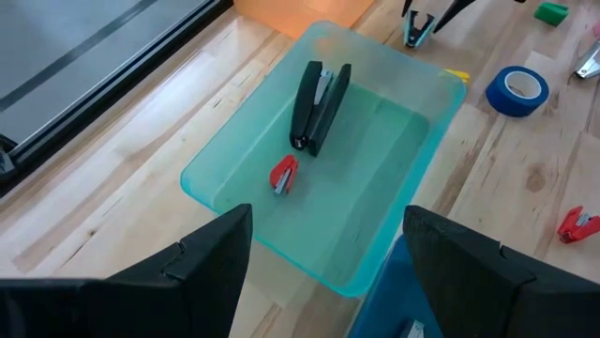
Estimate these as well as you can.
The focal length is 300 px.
(1) Work out the vector from the gripper's fingertips to the black stapler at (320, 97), giving x, y, z in cm along the camera axes x forward, y right, z up.
Solution: (25.0, 1.1, 10.7)
(2) Where is the blue roll located with respect to the camera? Answer as x, y, z in cm, with axes x forward, y right, z up.
Solution: (37.1, 26.6, 9.8)
